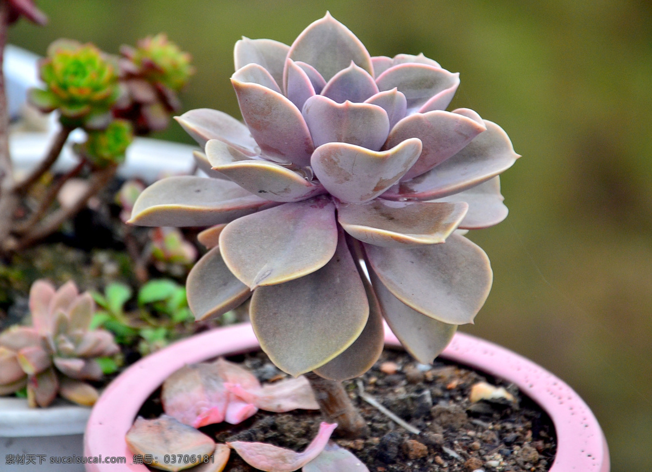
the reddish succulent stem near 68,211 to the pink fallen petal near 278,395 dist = 179 millimeters
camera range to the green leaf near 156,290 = 416 millimeters
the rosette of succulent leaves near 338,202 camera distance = 273 millimeters
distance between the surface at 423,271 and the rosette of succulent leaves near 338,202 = 32 millimeters
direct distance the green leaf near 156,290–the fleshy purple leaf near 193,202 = 146 millimeters
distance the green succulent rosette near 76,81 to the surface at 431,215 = 195 millimeters
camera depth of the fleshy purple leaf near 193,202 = 279 millimeters
